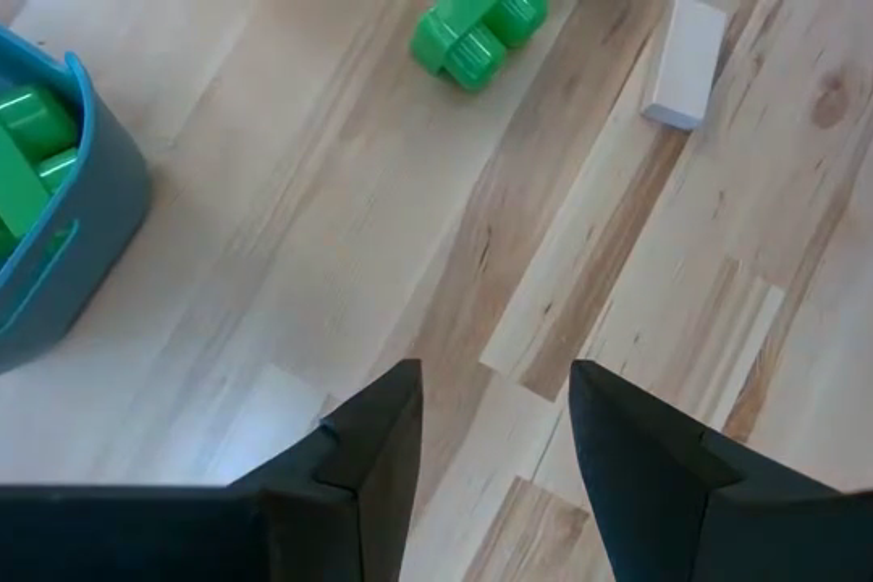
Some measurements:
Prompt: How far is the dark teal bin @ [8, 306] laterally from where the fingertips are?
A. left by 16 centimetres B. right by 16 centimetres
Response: A.

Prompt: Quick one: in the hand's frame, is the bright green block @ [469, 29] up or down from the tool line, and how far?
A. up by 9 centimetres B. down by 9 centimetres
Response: A.

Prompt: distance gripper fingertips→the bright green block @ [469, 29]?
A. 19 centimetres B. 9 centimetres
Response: A.

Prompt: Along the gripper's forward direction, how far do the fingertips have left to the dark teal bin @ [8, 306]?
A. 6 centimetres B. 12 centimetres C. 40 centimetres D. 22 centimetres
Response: A.

